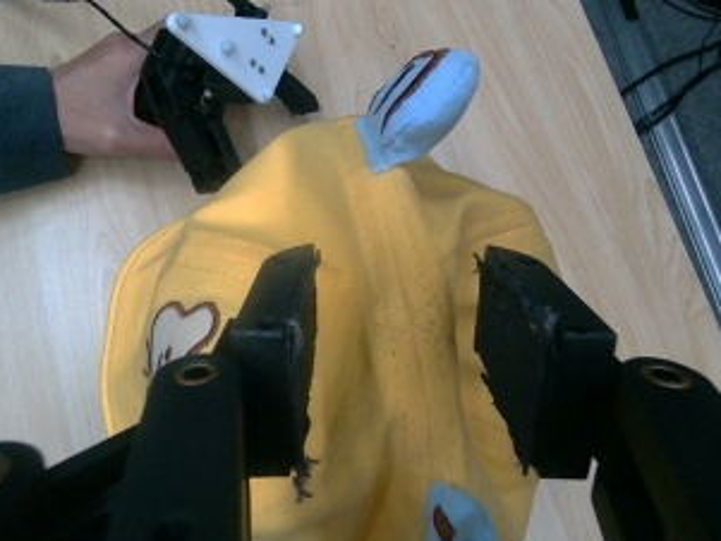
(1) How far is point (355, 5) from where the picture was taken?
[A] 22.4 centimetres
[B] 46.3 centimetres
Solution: B
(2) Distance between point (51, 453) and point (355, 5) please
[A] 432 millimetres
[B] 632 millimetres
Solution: A
